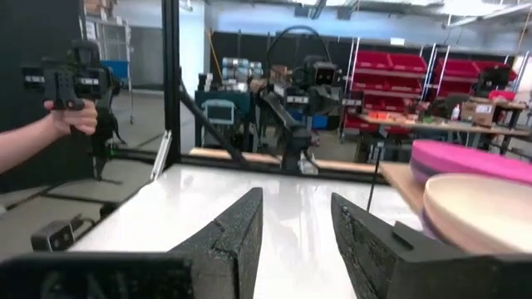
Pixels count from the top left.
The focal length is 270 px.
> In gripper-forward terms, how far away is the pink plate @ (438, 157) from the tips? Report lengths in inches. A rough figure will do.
approx. 10 in
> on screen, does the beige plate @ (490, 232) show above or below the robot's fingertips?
below
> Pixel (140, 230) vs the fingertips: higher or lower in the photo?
lower
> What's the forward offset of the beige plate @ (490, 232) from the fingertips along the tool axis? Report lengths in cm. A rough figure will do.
approx. 6 cm
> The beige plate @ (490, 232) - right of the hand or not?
yes
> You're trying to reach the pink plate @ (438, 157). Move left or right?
right
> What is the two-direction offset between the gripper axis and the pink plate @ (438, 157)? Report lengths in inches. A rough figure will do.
right: 9 in / down: 3 in
